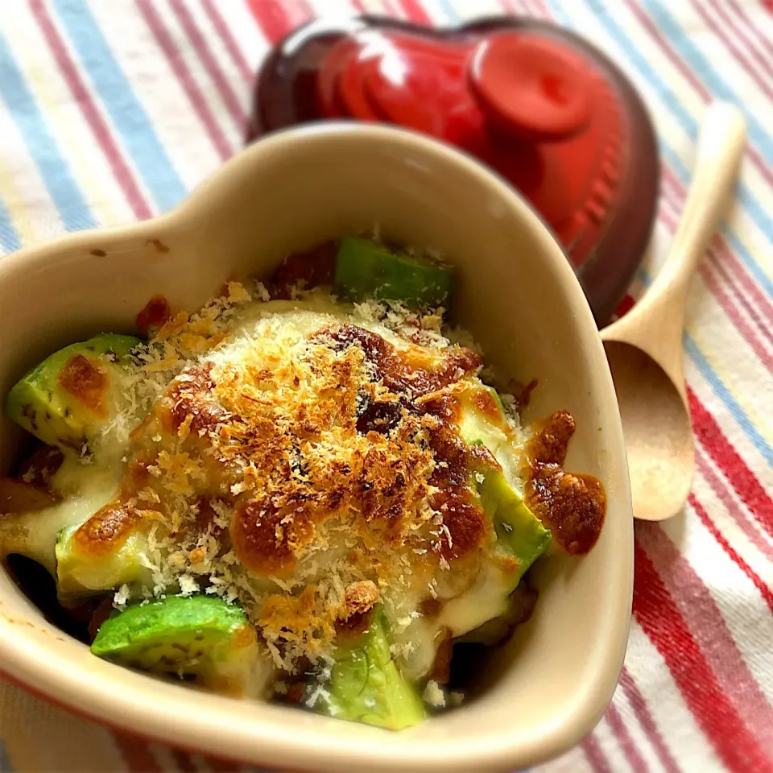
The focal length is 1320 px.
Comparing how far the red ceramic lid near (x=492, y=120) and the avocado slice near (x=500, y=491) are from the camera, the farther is the red ceramic lid.
